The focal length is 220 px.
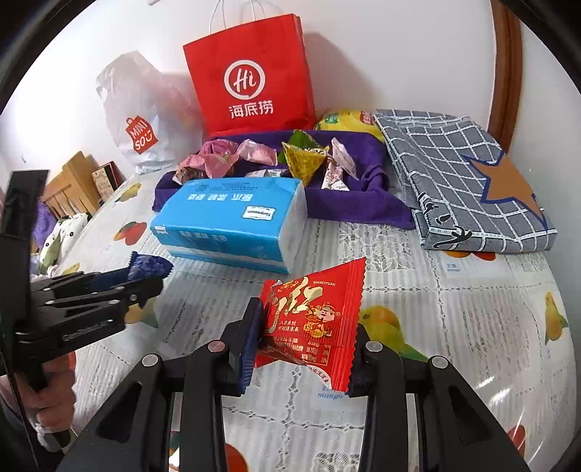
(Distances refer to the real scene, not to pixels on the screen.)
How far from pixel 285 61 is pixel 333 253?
33.2cm

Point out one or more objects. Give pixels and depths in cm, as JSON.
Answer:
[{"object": "red snack packet", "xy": [316, 316], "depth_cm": 8.8}, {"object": "yellow snack bag", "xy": [348, 121], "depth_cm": 38.2}, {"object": "folded grey checked cloth", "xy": [453, 170], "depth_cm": 26.8}]

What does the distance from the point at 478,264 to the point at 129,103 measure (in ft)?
2.15

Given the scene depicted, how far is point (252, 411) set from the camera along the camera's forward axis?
0.13 metres

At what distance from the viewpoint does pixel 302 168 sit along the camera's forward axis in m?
0.29

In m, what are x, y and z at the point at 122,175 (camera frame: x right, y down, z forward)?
(-0.711, -0.298, 0.686)

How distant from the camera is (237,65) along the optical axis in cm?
29.9

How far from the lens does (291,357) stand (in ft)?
0.28

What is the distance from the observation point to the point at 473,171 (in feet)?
0.87

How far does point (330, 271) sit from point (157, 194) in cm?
33.0

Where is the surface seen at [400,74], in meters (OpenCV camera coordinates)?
(0.230, -0.376, 0.336)

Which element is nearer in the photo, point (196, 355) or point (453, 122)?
point (196, 355)

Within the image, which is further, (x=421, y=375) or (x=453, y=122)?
(x=453, y=122)

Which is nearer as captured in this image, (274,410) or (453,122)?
(274,410)

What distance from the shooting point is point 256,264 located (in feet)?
0.69

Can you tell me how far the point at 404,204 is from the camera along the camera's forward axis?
9.23 inches

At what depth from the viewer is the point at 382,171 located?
0.816 feet

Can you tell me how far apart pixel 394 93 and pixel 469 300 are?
450 millimetres
